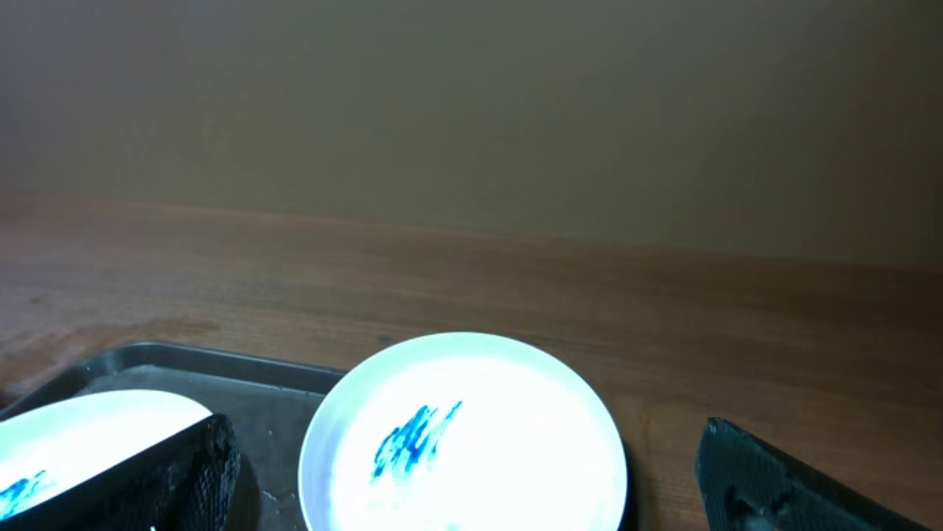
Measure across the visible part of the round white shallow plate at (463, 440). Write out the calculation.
Real size ≈ 18.5 cm
Edge pixels: (308, 432), (616, 432)
Apparent size = 616 − 308 = 308 px
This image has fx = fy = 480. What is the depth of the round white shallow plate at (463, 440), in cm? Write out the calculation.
Distance from the camera = focal length × real size ÷ apparent size = 480 × 18.5 ÷ 308 = 28.8 cm
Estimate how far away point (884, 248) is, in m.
0.569
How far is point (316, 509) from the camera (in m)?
0.253
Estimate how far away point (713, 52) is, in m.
0.497
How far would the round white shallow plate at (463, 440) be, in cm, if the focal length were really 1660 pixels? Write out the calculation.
Distance from the camera = focal length × real size ÷ apparent size = 1660 × 18.5 ÷ 308 = 99.7 cm
